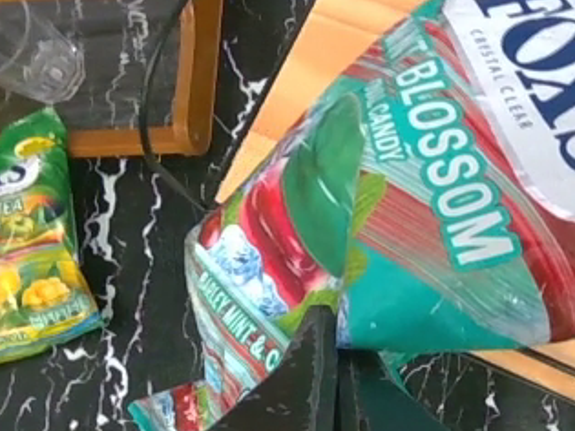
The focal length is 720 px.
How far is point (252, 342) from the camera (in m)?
0.174
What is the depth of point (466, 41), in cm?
14.2
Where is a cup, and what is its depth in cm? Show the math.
Location: (6, 48)
Opposite edges: (5, 87), (30, 9)
Size in pixels = √((30 − 5)² + (87 − 9)²) = 82 px
Real size ≈ 5.4 cm
Depth = focal length × real size / size in pixels = 720 × 5.4 / 82 = 47.4 cm
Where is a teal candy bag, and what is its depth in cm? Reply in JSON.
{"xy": [530, 172], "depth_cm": 12.5}
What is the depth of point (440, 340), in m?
0.121
